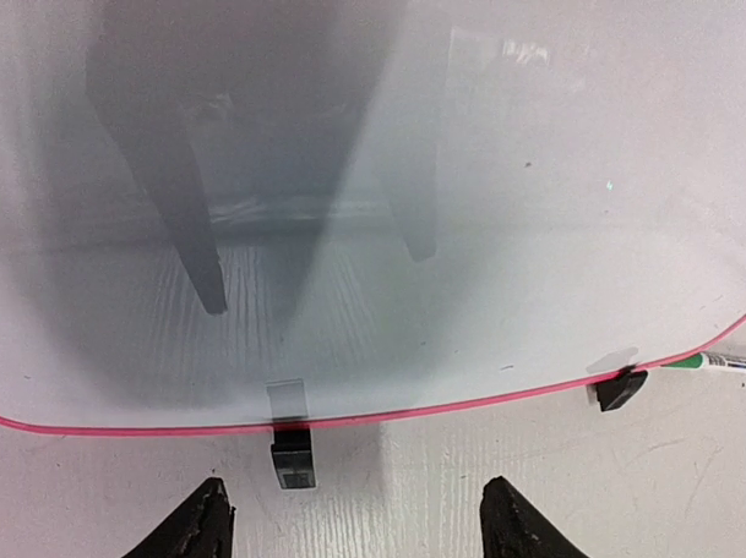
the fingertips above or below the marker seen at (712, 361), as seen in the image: below
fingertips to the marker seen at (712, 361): 266mm
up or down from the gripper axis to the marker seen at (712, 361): down
